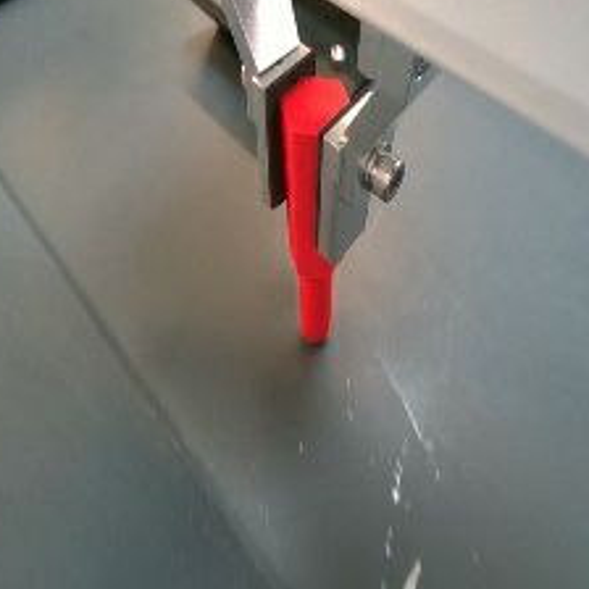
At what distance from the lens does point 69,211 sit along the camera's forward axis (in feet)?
0.802

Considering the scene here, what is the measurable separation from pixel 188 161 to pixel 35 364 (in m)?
0.130

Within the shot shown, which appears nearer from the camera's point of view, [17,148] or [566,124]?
[566,124]

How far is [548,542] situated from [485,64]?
16.7 cm

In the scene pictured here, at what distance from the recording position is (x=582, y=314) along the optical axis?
212mm

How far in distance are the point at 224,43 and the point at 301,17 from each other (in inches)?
2.30

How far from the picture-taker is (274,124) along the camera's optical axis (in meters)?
0.134

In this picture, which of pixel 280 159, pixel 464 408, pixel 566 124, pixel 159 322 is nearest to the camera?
pixel 566 124

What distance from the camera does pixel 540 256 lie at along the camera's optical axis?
22.6 centimetres

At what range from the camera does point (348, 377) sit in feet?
0.661

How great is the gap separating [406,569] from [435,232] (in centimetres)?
13.4

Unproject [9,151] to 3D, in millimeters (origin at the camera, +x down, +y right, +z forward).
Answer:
(-71, -188, 265)

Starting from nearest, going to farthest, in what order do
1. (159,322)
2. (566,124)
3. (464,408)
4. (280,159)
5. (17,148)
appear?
(566,124), (280,159), (464,408), (159,322), (17,148)

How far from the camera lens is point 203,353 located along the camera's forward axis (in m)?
0.207

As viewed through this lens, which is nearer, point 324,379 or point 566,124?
point 566,124

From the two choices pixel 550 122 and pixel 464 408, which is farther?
pixel 464 408

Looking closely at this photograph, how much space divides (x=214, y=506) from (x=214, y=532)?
0.014m

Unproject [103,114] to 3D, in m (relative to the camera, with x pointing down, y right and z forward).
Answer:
(-0.092, -0.130, 0.276)

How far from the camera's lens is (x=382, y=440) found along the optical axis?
0.189 meters

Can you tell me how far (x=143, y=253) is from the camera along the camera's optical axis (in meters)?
0.232

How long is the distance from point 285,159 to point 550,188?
190 mm

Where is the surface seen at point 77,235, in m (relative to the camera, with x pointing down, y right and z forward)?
(-0.026, -0.127, 0.237)

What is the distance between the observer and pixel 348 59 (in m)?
0.283
